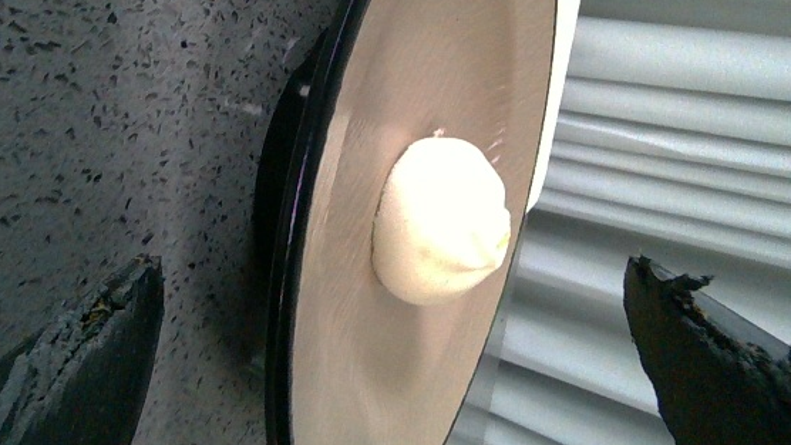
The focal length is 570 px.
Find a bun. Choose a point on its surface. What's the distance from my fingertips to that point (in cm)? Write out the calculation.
Where the fingertips would meet: pixel (380, 273), depth ≈ 10.0 cm
Bun: pixel (444, 213), depth ≈ 17.2 cm
Forward = object depth − fingertip depth = 17.2 − 10.0 = 7.2 cm
Right of the fingertips ≈ 2.5 cm
Down from the fingertips ≈ -0.2 cm
Distance = √(forward² + right² + down²) = √(7.2² + 2.5² + (-0.2)²) = 7.6 cm
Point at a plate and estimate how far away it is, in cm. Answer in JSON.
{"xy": [450, 10], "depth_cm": 20.0}
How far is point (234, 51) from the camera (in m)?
0.144
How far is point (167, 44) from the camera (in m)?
0.124
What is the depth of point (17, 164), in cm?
9.9
